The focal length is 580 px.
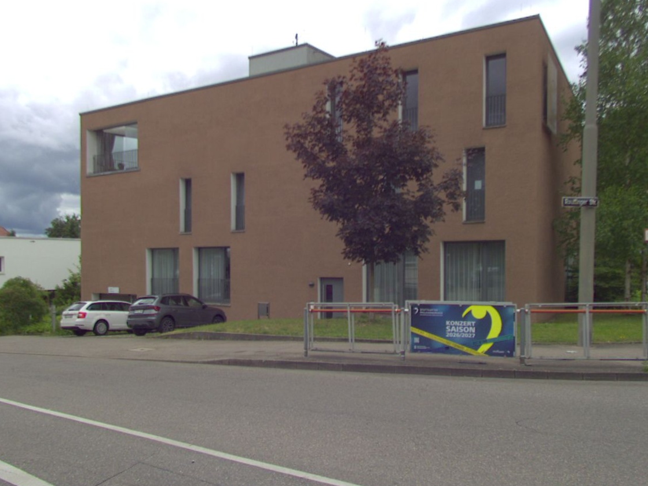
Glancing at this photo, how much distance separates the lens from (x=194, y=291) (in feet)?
88.3

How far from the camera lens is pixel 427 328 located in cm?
1058

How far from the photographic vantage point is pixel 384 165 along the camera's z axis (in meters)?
15.9

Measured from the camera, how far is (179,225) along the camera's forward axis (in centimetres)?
2734

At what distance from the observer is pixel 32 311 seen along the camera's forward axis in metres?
28.8

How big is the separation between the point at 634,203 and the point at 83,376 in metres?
16.9

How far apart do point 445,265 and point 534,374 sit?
39.8ft

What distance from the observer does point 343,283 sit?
76.2 ft

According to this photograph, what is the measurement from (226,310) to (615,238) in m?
15.6

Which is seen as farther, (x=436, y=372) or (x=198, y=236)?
(x=198, y=236)

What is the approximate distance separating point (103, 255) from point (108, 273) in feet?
3.30

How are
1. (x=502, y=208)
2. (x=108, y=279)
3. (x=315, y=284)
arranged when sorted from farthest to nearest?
(x=108, y=279) → (x=315, y=284) → (x=502, y=208)

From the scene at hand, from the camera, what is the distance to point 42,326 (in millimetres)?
28968

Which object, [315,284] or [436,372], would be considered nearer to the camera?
[436,372]

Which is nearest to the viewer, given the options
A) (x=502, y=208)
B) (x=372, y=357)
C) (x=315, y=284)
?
(x=372, y=357)

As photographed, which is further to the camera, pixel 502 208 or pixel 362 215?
pixel 502 208

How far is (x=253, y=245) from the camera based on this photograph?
25192 mm

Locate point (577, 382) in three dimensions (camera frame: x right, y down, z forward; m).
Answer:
(3.91, 2.09, 9.12)

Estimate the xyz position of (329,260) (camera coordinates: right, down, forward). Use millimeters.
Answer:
(175, 701, 23402)

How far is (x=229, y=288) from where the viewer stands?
1022 inches

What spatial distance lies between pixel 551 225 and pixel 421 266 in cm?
523

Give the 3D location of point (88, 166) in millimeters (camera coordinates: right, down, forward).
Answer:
(-12784, -4020, 30778)

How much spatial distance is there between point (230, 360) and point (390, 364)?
3.60m
